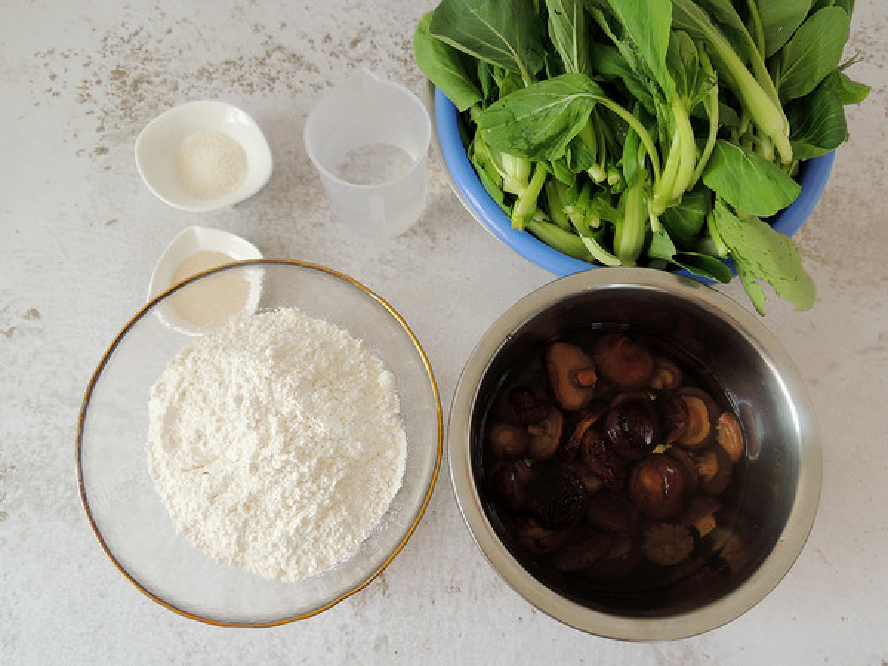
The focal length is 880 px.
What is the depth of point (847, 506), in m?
0.540
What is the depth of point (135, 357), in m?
0.528
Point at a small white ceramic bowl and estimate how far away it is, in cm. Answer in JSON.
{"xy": [193, 123], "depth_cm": 57.6}
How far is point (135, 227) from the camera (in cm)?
58.1
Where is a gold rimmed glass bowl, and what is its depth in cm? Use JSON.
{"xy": [139, 499], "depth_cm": 52.1}
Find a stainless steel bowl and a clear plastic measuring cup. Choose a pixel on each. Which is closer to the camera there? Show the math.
Stainless steel bowl: at (743, 387), depth ~ 48.6 cm
Clear plastic measuring cup: at (370, 153), depth ~ 58.6 cm
Comparison: 48.6 < 58.6
Closer: stainless steel bowl
